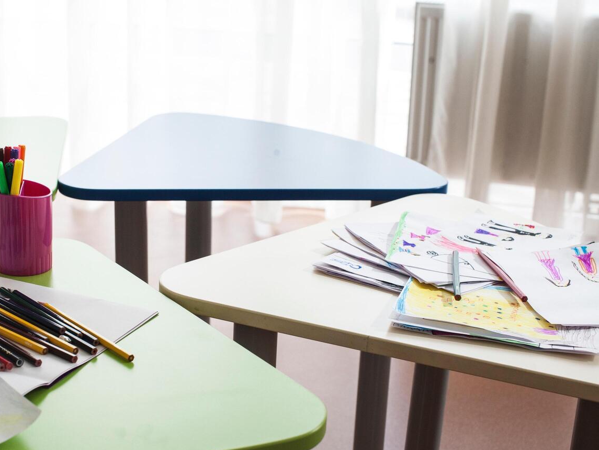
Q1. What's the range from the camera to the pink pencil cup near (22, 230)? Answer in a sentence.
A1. Along the camera's viewing axis, the pink pencil cup near (22, 230) is 4.3ft out.

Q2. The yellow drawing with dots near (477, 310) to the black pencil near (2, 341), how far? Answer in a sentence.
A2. The actual distance between the yellow drawing with dots near (477, 310) and the black pencil near (2, 341) is close to 1.8ft.

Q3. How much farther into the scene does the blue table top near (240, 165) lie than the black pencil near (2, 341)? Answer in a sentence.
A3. Compared with the black pencil near (2, 341), the blue table top near (240, 165) is farther from the lens by 2.3ft.

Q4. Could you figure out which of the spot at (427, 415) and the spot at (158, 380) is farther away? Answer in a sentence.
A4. Depth comparison of the spot at (427, 415) and the spot at (158, 380): the farther is the spot at (427, 415).

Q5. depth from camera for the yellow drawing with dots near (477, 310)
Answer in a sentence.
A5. The yellow drawing with dots near (477, 310) lies at roughly 4.1ft from the camera.

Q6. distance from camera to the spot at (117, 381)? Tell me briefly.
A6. Measured from the camera, the spot at (117, 381) is 3.5ft away.

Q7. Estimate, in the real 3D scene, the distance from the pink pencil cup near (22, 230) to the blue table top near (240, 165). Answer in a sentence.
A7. Measured point to point, the pink pencil cup near (22, 230) and the blue table top near (240, 165) are 2.0ft apart.

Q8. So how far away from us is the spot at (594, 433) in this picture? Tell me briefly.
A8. The spot at (594, 433) appears at a camera distance of 4.0ft.

